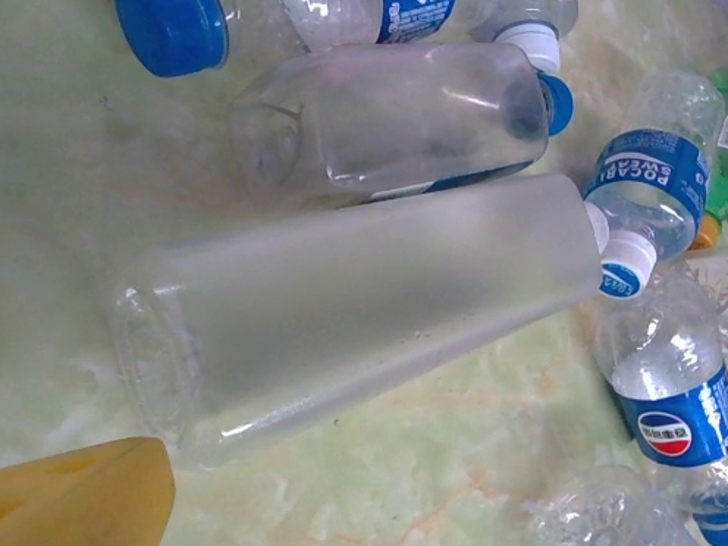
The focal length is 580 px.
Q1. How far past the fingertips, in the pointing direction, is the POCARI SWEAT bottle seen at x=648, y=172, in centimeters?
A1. 21.0

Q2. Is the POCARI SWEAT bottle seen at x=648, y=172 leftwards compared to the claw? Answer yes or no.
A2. No.

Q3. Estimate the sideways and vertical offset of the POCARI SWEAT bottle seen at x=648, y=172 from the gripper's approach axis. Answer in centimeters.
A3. right: 9.6, down: 3.5

